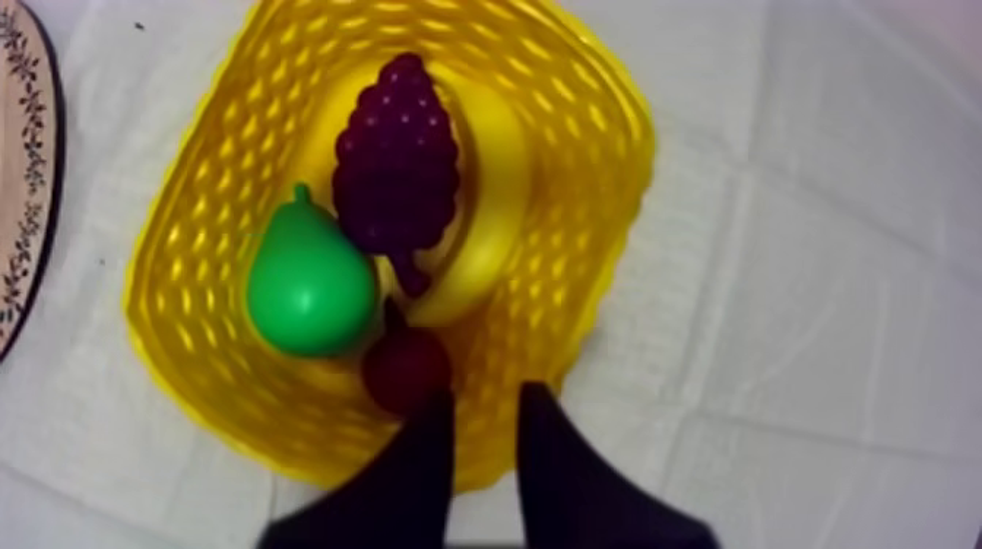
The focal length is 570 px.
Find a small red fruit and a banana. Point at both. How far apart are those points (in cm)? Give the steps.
Small red fruit: pixel (406, 368), depth ≈ 26.6 cm
Banana: pixel (490, 219), depth ≈ 28.7 cm
Gap in the image plane ≈ 8.2 cm
Depth gap = 28.7 - 26.6 = 2.1 cm
Straight-line distance = √(gap in the image plane² + depth gap²) = √(8.2² + 2.1²) = 8.5 cm
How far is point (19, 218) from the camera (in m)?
0.246
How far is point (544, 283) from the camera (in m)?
0.262
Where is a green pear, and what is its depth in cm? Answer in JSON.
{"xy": [307, 285], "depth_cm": 23.9}
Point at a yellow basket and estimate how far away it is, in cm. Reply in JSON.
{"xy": [599, 159], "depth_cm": 25.3}
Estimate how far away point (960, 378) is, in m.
0.404
